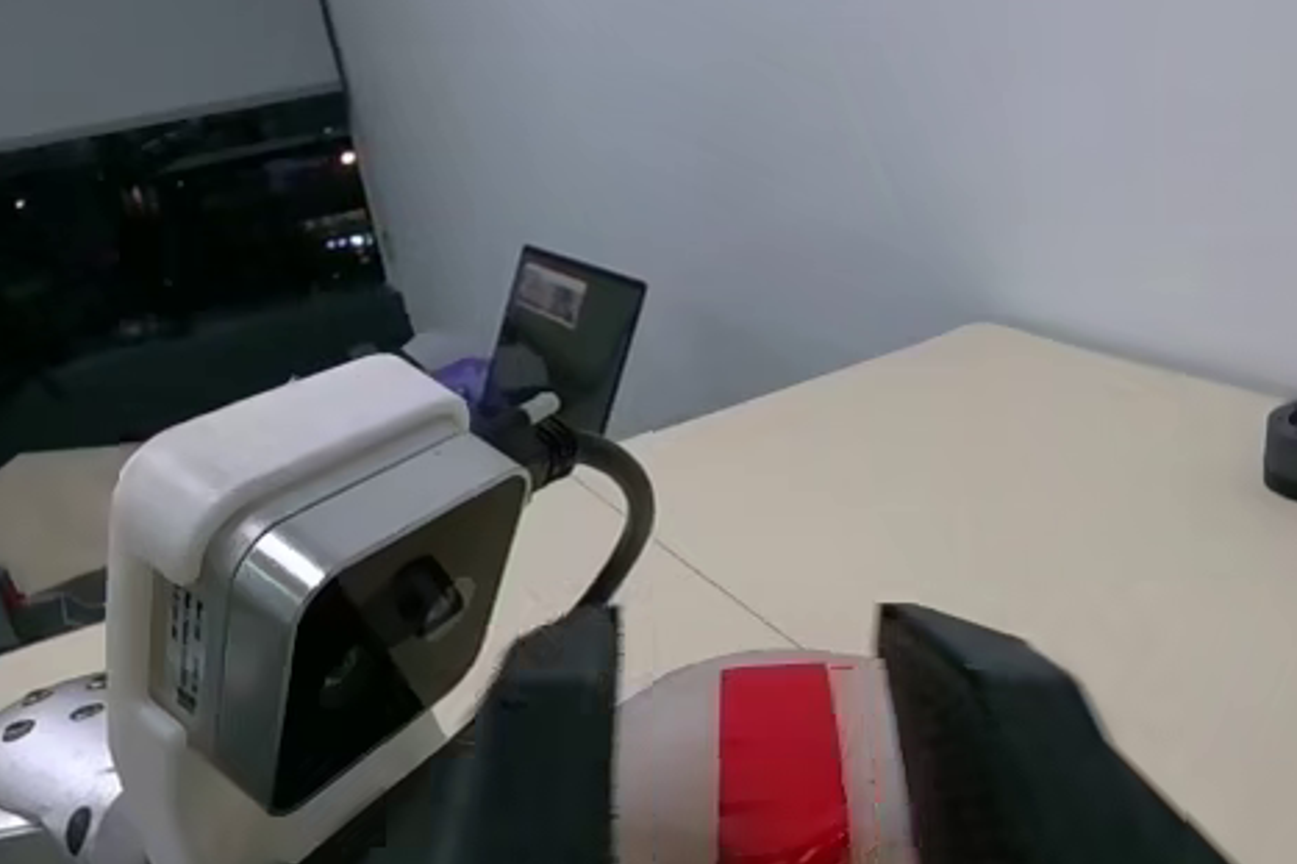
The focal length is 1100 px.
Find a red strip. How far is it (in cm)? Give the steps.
Position in the image: (784, 812)
Endpoints: (720, 821), (847, 818)
Apparent span = √((847 - 720)² + (821 - 818)²) = 127 px
True span ≈ 1.3 cm
Distance = focal length × true span / apparent span = 1100 × 1.3 / 127 = 11.3 cm
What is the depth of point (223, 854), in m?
0.148
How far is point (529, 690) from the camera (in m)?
0.076
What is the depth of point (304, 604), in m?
0.120
